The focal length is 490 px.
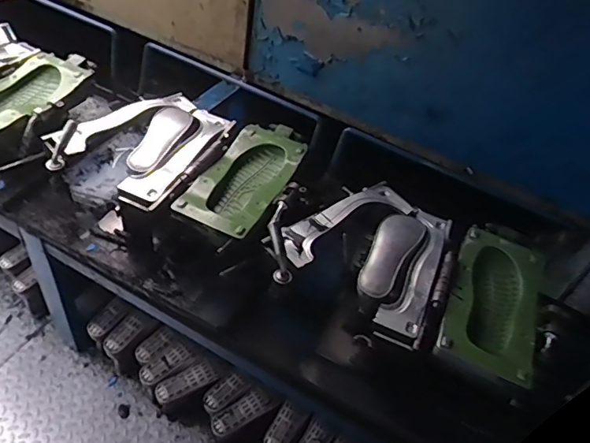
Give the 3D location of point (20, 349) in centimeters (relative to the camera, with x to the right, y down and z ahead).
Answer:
(-91.2, 42.6, 164.5)

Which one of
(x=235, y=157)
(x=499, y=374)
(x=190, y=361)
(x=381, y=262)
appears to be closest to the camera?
(x=499, y=374)

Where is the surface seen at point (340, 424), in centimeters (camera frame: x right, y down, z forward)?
(10.2, 45.5, 111.0)

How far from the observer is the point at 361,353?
40.16 inches

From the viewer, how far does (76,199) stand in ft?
4.074

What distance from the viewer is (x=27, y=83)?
1304mm

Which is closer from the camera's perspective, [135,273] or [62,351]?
[135,273]

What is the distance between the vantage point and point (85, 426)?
1.512 meters

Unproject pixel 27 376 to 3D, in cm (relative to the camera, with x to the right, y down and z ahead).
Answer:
(-85.3, 49.4, 158.0)

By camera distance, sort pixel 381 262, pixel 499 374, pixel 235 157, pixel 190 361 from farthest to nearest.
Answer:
pixel 190 361 → pixel 235 157 → pixel 381 262 → pixel 499 374

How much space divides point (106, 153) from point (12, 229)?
31.3 cm

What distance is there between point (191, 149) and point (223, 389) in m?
0.741

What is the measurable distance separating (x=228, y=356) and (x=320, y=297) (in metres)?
0.254

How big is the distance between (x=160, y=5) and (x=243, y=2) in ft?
1.293

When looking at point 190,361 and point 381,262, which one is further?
point 190,361

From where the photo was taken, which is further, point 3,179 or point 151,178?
point 3,179

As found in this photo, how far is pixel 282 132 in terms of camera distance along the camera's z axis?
50.40 inches

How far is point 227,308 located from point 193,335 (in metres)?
0.163

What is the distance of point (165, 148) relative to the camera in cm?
115.2

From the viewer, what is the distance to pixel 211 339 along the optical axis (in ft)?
3.681

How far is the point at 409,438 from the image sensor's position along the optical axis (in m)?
0.962

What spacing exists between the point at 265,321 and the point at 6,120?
747 millimetres

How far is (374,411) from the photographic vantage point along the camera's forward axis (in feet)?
3.202
